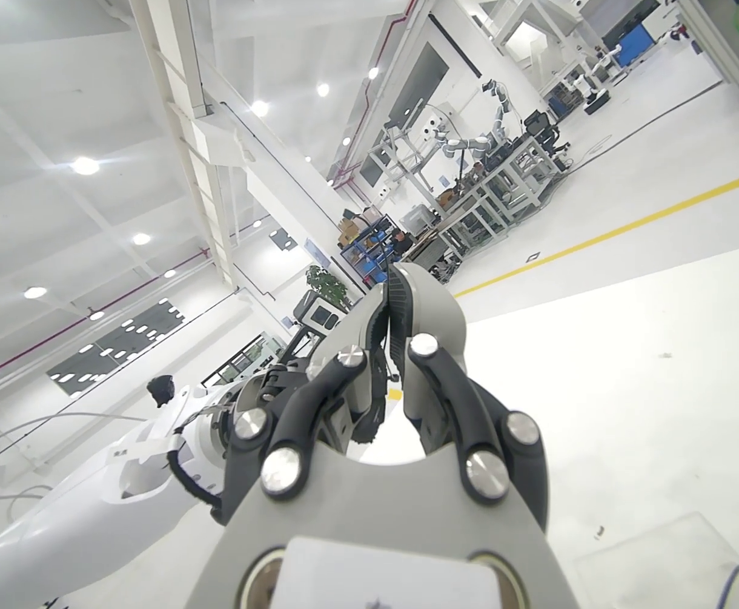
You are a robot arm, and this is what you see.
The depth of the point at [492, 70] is 4.1 meters.
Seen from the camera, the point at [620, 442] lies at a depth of 0.3 meters.
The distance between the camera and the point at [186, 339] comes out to 5.9 meters.
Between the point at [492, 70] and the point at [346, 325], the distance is 6.1 meters.
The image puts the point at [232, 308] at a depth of 6.3 meters.
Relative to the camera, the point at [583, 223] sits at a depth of 2.2 meters.
